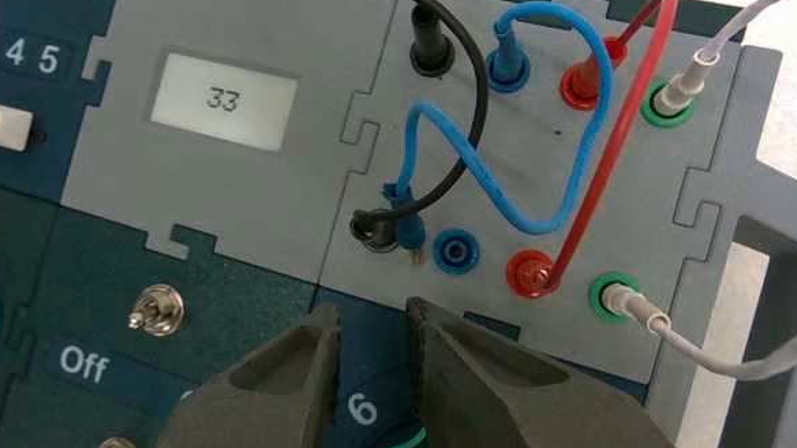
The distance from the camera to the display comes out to 20 cm.
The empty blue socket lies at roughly 18 cm from the camera.
